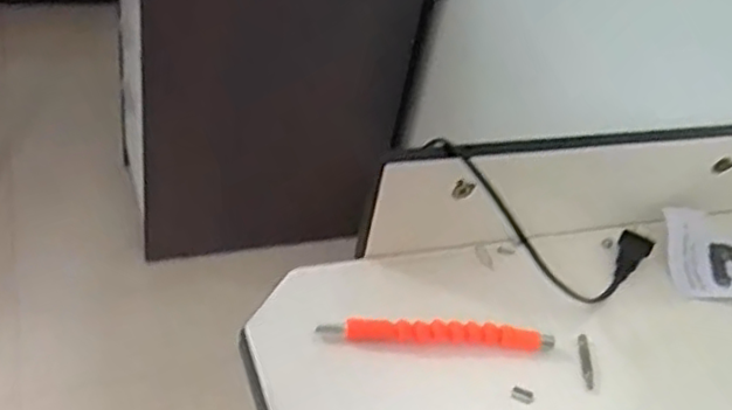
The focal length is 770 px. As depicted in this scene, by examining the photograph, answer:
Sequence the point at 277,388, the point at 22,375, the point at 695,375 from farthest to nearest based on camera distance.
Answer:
the point at 22,375 > the point at 695,375 > the point at 277,388

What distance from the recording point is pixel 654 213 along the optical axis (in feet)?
2.25

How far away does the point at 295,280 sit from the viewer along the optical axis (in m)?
0.56

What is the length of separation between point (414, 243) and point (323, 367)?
13.8 cm

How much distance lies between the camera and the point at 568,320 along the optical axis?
574 mm

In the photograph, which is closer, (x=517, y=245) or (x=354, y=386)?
(x=354, y=386)

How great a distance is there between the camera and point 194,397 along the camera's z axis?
1.45m

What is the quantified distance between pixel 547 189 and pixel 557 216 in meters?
0.04

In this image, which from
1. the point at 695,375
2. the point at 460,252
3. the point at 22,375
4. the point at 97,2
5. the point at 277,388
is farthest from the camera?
the point at 97,2

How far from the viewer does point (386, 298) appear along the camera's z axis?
1.875 ft

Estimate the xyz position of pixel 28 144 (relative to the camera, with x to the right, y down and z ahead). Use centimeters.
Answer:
(-83.4, -15.0, 188.4)

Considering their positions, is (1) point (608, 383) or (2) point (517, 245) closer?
(1) point (608, 383)

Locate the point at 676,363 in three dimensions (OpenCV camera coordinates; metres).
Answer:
(0.224, 0.115, 0.560)

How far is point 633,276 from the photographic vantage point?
2.062ft

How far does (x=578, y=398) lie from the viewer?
1.715 ft

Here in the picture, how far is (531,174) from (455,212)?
0.217 feet

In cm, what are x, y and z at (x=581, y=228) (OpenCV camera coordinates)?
(18.6, 2.0, 66.9)

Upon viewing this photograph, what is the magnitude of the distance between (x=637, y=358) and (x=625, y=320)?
0.123 ft

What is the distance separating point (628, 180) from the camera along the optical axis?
0.65 meters

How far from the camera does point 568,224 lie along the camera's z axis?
663 mm

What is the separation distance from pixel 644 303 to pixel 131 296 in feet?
3.95

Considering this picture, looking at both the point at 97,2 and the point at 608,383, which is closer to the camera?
the point at 608,383

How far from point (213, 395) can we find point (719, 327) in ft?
3.47
